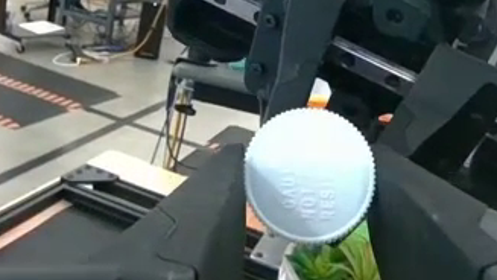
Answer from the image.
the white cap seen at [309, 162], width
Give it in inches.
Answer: It's about 0.9 inches across.
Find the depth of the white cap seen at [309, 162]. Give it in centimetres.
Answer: About 9.1 centimetres.
